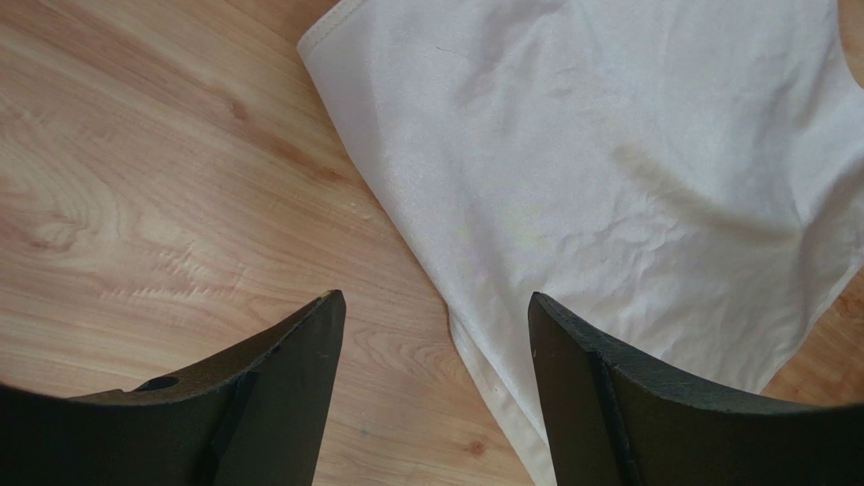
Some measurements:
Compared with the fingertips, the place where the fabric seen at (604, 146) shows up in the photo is higher.
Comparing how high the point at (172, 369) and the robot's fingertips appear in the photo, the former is lower.
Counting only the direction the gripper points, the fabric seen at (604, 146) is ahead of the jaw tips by 163 millimetres.
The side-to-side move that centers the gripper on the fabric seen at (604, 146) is 112 millimetres to the right.
